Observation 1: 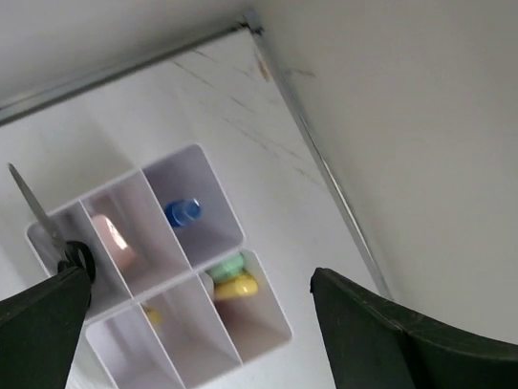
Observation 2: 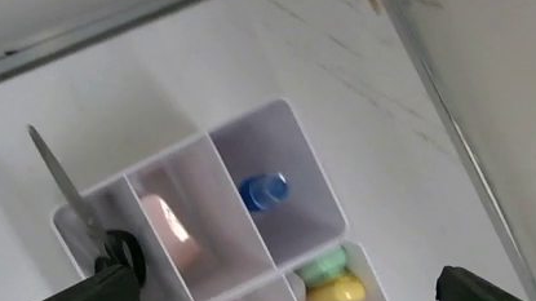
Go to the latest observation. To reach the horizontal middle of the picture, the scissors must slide right.
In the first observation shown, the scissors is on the left.
